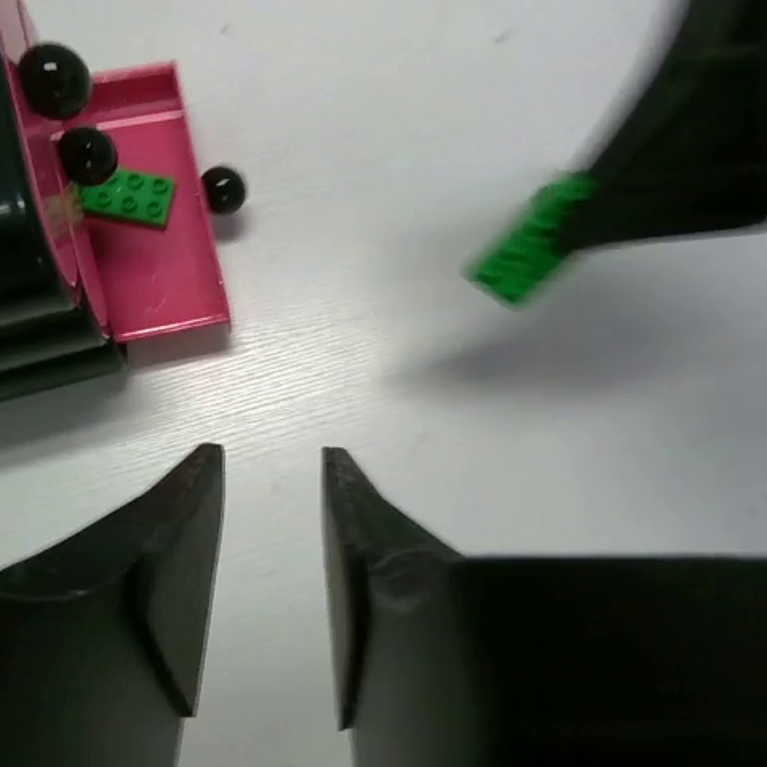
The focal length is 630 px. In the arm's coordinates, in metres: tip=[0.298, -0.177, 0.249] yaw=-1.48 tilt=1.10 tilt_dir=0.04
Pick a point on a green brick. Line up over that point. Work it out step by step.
Green brick: at (131, 195)
Going straight down, the gripper lands at: (254, 499)
Gap right in the image ≈ -0.079 m
Gap up in the image ≈ 0.185 m
Image right, in the arm's axes = (cos(yaw), sin(yaw)) = (cos(-1.48), sin(-1.48)) = (0.091, -0.996)
Image up, in the arm's axes = (-sin(yaw), cos(yaw)) = (0.996, 0.091)
Move = gap right · image right + gap up · image up = -0.079 · (0.091, -0.996) + 0.185 · (0.996, 0.091) = (0.177, 0.096) m
Goal = tip + move = (0.298, -0.177) + (0.177, 0.096) = (0.475, -0.081) m
Length of the move = √(0.177² + 0.096²) = 0.201 m
Lined up already (within 0.02 m)? 0.201 ≥ 0.02, so no
